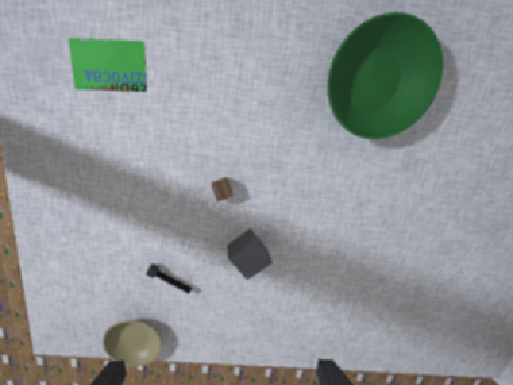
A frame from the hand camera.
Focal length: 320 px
In the gripper's own frame, the bowl at (385, 74)'s up/down displacement from the approach line is 13 cm up.
In the gripper's own frame, the card's up/down displacement from the approach line is 14 cm up.
Laterally, the block at (249, 254) lies away from the gripper tips by 4 cm to the right.
In the gripper's forward direction, the gap from the tips to the bolt measures 30 cm.
The side offset from the fingertips to the bolt works out to 8 cm to the left.
The distance from the fingertips to the cube at (222, 189) is 30 cm.
In the plane normal to the approach direction, the tool must move to align with the spot at (261, 116) by 5 cm to the right and 8 cm up.
